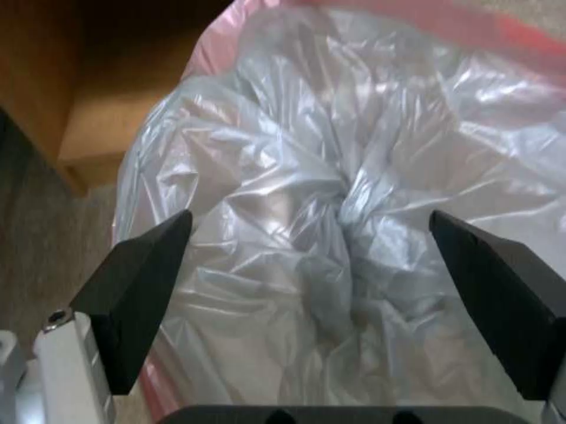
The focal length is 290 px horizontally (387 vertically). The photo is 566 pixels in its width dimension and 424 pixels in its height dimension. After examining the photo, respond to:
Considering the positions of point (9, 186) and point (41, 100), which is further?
point (9, 186)

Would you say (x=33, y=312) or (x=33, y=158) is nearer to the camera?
(x=33, y=312)

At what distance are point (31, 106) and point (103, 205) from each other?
132 mm

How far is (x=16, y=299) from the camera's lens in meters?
0.390

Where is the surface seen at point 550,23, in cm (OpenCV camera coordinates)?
(60.8, -32.3, 65.1)

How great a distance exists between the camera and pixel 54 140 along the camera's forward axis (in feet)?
1.312

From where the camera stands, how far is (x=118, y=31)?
19.77 inches

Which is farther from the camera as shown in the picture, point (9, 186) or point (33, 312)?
point (9, 186)

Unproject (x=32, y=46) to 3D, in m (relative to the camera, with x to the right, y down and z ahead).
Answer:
(-0.327, -0.162, 0.372)

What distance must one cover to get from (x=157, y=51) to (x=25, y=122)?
0.682 ft

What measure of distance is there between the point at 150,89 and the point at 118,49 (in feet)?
0.323

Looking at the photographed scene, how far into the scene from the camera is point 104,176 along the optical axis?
1.463ft

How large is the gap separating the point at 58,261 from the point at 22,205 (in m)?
0.105

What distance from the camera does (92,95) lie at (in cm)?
44.5

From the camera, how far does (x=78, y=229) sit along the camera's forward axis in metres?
0.433

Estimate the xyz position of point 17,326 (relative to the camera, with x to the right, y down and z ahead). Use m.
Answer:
(-0.351, 0.114, 0.375)

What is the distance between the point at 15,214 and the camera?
0.438 m

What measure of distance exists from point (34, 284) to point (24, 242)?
2.32 inches

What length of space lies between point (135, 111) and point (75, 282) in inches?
8.09

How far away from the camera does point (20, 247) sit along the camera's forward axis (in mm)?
420

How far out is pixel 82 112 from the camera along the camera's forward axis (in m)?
0.433
